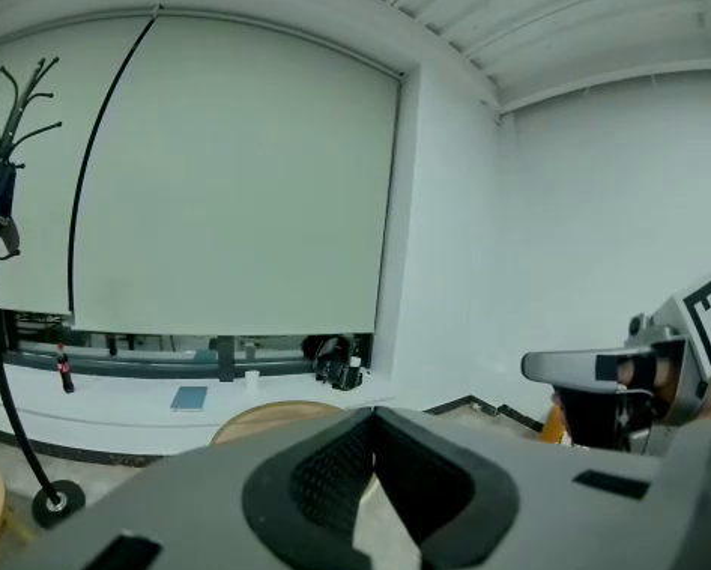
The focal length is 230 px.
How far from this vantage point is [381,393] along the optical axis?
4.242 feet

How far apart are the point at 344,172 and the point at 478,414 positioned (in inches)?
83.40

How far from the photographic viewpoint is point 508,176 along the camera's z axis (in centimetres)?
166.8

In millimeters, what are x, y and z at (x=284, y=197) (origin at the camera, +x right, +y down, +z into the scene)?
(-378, -466, 1162)

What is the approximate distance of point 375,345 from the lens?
1.49 meters

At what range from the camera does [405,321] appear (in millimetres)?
1334

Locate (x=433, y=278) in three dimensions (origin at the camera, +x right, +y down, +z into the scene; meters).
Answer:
(0.502, -0.042, 1.408)

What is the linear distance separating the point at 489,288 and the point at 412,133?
131.9cm

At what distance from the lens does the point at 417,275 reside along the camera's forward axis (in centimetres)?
134.5

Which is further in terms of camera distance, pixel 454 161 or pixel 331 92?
pixel 454 161

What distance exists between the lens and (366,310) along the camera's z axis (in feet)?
4.71

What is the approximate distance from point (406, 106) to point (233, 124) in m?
1.12

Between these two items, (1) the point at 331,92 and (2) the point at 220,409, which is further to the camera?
(1) the point at 331,92

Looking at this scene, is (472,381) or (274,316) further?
(472,381)

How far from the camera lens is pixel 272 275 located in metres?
1.17

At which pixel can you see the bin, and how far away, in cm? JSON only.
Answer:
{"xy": [269, 417], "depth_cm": 88.8}

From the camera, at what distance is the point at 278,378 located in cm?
128.3

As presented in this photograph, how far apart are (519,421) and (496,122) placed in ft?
8.88
